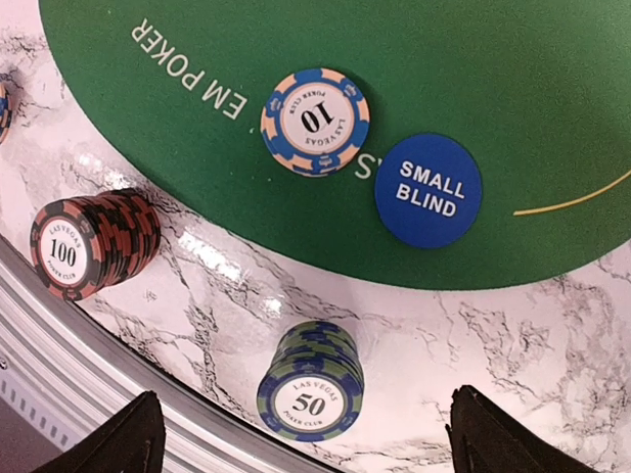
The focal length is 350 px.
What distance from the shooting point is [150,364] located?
0.172m

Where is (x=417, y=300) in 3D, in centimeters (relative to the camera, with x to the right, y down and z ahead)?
(4.8, 3.0, 16.0)

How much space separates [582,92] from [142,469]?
24.1cm

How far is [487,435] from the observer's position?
0.072 m

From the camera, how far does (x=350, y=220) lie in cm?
15.0

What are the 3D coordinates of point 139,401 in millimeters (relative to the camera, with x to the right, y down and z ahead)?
(-48, 45, 81)

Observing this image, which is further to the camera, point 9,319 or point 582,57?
point 9,319

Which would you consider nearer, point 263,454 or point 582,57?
point 582,57

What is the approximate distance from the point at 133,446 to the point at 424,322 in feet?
0.445

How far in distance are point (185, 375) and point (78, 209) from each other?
0.106 m

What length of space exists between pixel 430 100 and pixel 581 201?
0.321 ft

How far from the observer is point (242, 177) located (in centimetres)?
14.6

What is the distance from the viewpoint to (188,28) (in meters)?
0.133

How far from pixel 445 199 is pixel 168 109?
12.7 cm

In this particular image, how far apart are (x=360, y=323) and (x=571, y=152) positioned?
138 millimetres

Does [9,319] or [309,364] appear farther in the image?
[9,319]

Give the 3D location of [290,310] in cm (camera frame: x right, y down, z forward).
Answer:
(-1.1, 3.4, 16.1)

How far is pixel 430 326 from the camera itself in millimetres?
163

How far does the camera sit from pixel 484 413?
0.076m

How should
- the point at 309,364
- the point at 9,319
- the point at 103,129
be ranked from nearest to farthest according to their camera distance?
the point at 309,364 → the point at 103,129 → the point at 9,319

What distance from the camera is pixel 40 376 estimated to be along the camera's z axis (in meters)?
0.177

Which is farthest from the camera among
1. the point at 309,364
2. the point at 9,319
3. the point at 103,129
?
the point at 9,319

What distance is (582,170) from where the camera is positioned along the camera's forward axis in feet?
0.473
